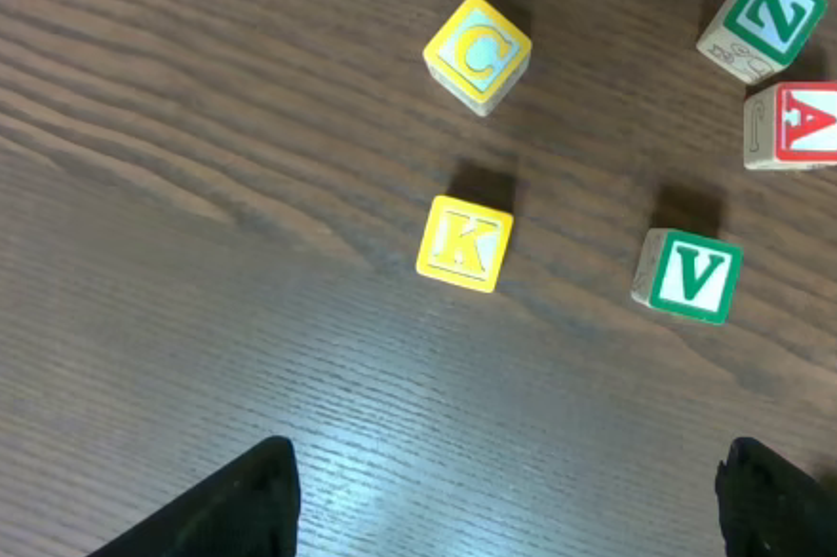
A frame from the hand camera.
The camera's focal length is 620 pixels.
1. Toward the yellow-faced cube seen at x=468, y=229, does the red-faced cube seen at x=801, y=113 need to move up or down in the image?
down
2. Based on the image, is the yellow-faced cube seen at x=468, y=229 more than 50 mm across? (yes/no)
no
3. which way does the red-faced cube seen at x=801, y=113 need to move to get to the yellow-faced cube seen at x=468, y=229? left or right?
left
